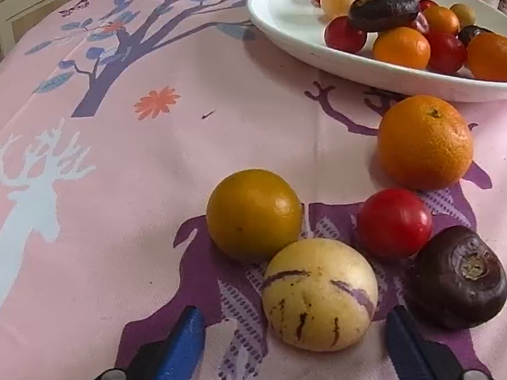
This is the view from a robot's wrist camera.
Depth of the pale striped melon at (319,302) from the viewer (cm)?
10.1 cm.

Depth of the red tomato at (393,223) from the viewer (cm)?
12.3 cm.

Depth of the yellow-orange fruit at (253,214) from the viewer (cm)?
11.7 cm.

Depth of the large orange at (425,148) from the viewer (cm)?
13.4 cm.

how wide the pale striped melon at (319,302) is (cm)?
3.8 cm.

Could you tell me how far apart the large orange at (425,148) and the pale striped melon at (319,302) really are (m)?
0.081 m.

